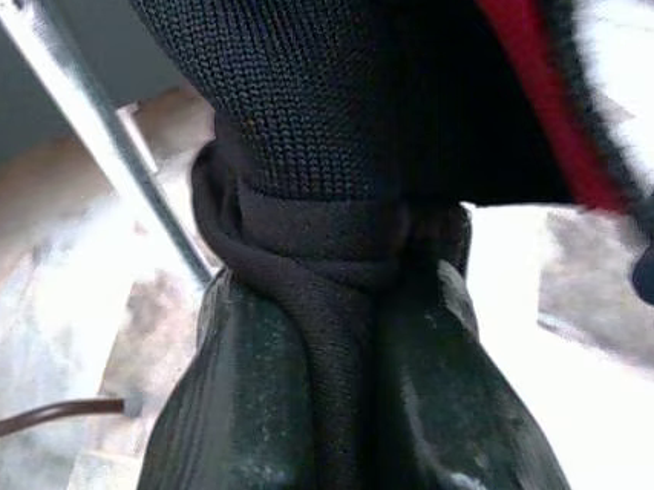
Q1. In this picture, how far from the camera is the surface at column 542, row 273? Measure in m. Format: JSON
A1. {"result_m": 0.936}

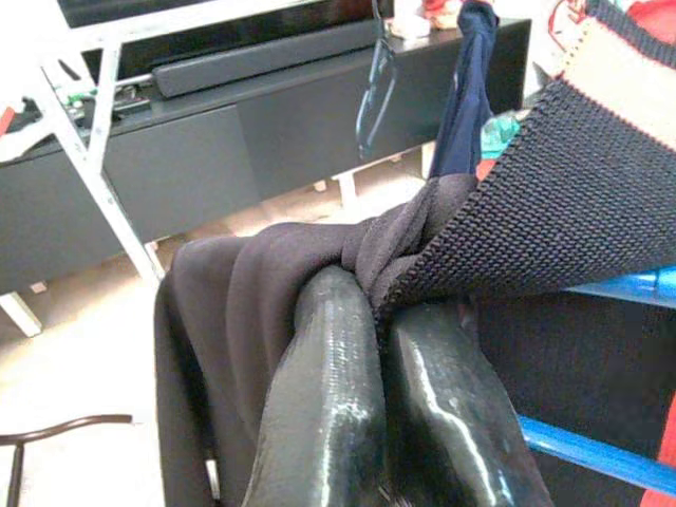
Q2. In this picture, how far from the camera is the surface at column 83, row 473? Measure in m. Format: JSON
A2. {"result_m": 0.908}

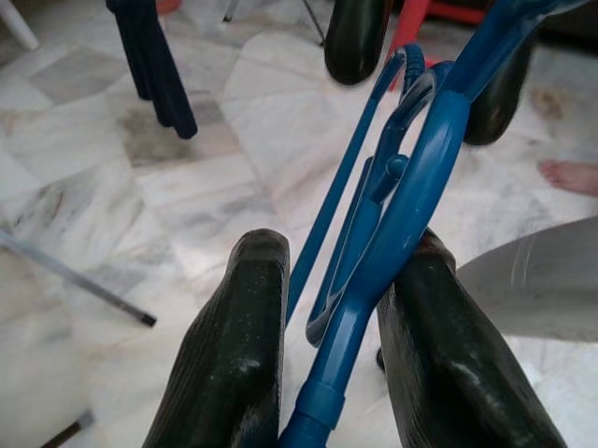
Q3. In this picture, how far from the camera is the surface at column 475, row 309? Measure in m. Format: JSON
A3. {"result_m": 0.064}

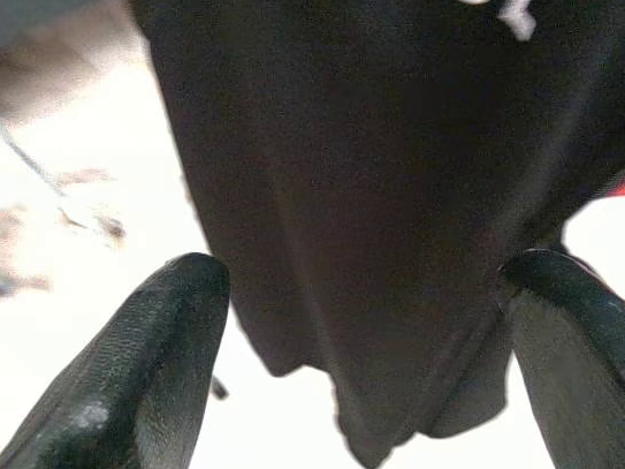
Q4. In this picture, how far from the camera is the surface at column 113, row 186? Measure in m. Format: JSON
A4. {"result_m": 1.103}

